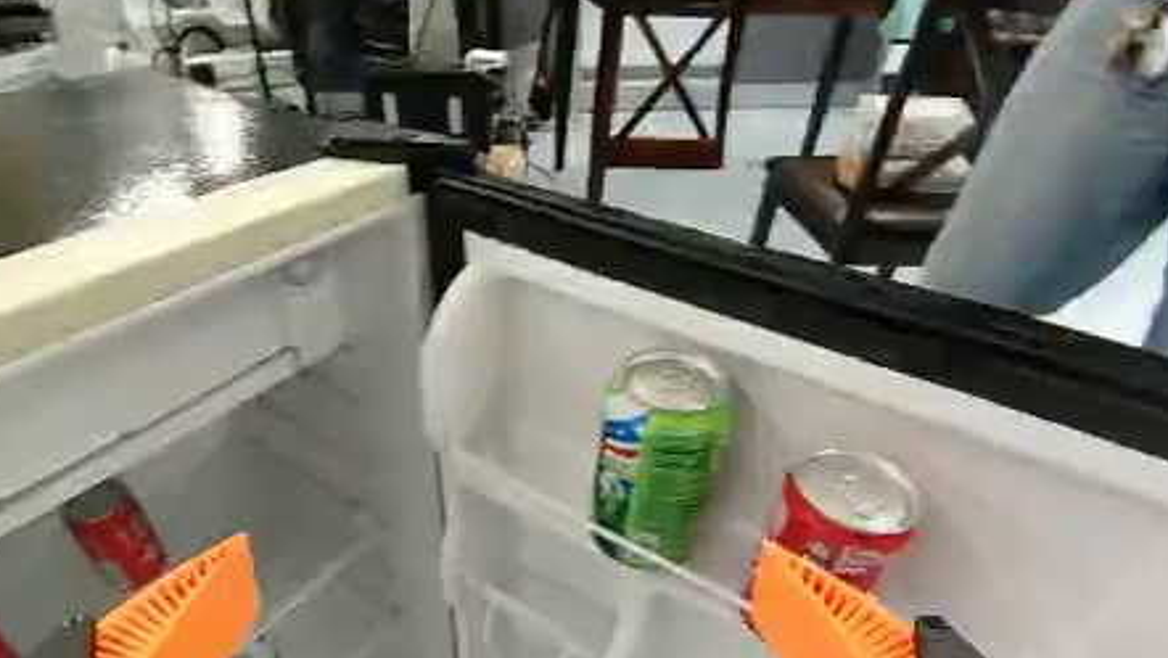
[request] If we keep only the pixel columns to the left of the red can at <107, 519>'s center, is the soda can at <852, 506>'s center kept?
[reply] no
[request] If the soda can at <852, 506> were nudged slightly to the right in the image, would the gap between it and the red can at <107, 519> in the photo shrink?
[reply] no
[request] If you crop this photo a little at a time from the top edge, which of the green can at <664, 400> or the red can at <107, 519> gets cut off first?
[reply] the green can
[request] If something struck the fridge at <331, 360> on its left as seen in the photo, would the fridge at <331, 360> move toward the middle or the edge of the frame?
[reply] the middle
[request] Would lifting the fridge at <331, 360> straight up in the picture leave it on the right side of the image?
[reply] no
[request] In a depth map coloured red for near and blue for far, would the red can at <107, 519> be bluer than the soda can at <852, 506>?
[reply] yes
